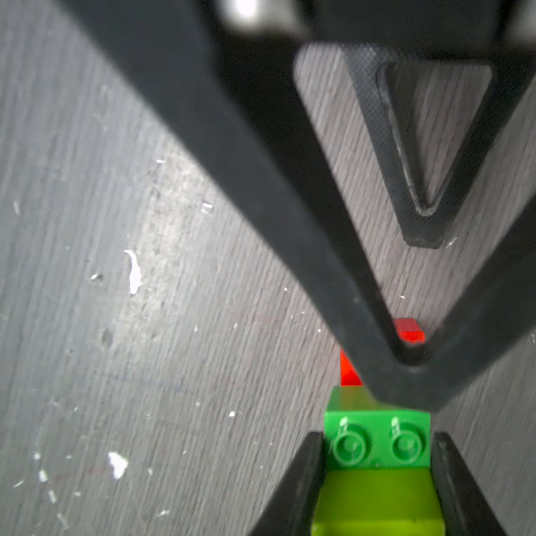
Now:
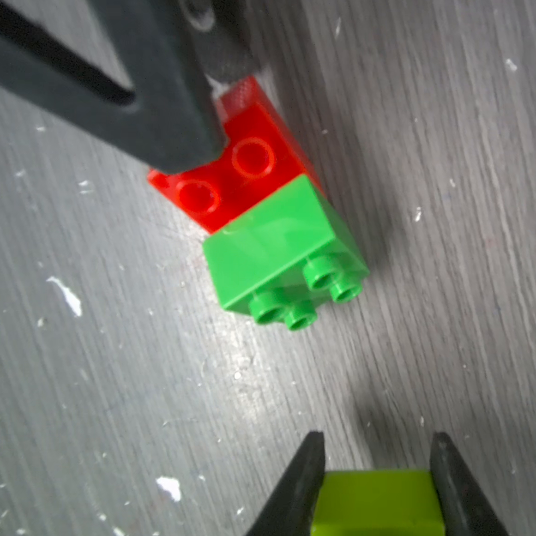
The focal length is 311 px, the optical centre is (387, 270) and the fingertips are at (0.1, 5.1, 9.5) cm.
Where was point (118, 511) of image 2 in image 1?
[55, 459]
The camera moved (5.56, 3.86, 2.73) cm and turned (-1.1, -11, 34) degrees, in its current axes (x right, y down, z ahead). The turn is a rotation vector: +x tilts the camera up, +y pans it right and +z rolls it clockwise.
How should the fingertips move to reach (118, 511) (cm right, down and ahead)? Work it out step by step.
Same point in image 1: (55, 459)
Lens distortion: small
With the camera's turn undone = (55, 459) rotated by (1.1, 11, -34) degrees = (292, 545)
Parallax in x = 292 - 118 = 174 px
Pixels from centre = 292 - 387 = -95 px
Depth = (focal length * move right - pixels from centre * move ahead) / parallax = (311 * 5.56 - (-95) * 2.73) / 174 = (1729.16 - (-259.35)) / 174 = 1988.51 / 174 = 11.4 cm
Right of the camera ≈ -9.9 cm
Down from the camera ≈ 8.3 cm
From the fingertips = (right, down, depth) - fingertips = (-9.9, 8.3, 11.4) - (0.1, 5.1, 9.5) = (-10.0, 3.2, 1.9) cm
If I closed now, would that point be between the fingertips? no
